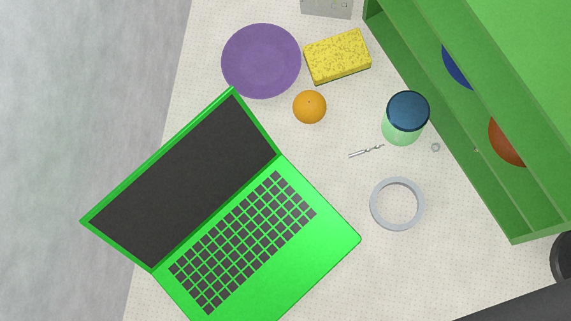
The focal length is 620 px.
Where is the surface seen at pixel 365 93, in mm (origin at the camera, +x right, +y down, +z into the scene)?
(151, -127, 1163)

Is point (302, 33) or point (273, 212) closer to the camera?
point (273, 212)

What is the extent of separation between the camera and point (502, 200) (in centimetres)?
109.1

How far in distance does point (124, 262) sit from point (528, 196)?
1003mm

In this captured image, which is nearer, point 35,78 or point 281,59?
point 35,78

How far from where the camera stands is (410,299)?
107.7 cm

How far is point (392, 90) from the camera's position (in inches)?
45.67

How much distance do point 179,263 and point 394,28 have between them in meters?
0.59

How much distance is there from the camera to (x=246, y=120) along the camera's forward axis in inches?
40.99

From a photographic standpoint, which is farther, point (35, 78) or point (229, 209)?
point (229, 209)

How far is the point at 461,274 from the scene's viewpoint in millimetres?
1080

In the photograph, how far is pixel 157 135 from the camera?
1.66m

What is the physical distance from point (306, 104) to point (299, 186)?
0.15 metres

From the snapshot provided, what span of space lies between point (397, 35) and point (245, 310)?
0.58 meters

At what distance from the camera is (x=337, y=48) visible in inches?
45.24

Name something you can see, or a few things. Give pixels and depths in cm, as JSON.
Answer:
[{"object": "sponge", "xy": [337, 57], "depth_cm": 114.6}, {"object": "can", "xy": [404, 118], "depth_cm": 103.4}]

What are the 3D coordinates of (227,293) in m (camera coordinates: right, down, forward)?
(-0.102, 0.236, 1.087)

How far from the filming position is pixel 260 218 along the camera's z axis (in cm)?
111.2
